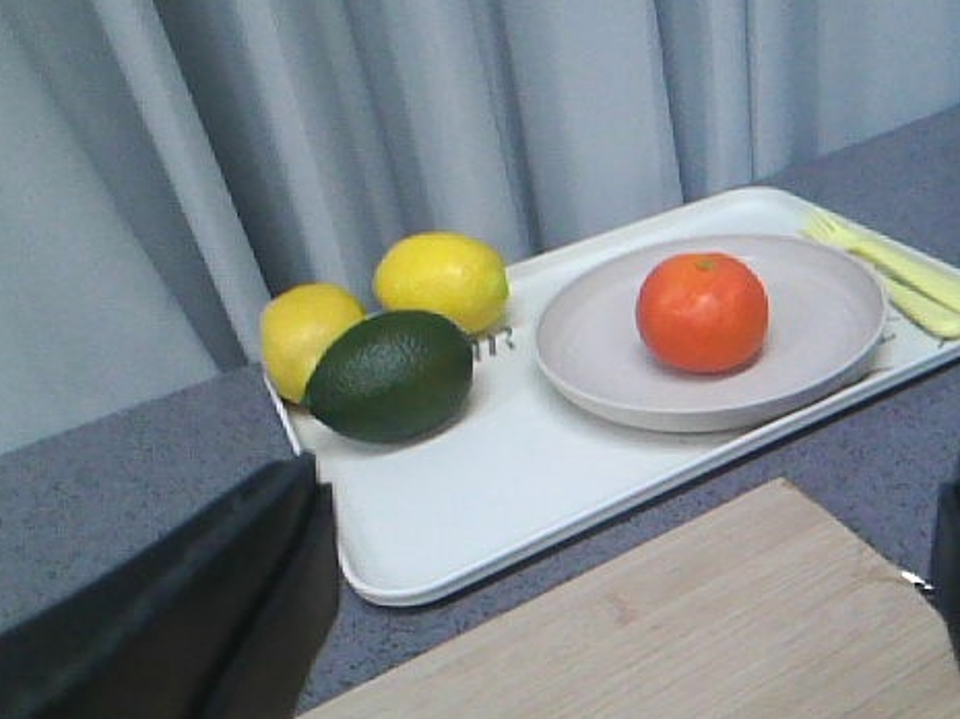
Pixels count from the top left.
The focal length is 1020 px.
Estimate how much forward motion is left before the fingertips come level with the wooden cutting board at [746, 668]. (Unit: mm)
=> The wooden cutting board at [746, 668]: 190mm.
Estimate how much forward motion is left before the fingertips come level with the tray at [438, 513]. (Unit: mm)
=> The tray at [438, 513]: 310mm.
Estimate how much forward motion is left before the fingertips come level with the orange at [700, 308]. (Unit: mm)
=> The orange at [700, 308]: 384mm.
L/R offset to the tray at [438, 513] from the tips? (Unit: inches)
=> 3.3in to the left, roughly.
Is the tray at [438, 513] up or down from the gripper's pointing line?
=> In the end effector's frame, the vertical direction toward the tray at [438, 513] is down.
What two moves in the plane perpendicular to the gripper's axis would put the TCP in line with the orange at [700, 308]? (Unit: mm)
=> The gripper should go 41mm to the right and 120mm down.
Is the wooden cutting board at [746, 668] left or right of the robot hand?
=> It's right for the wooden cutting board at [746, 668].
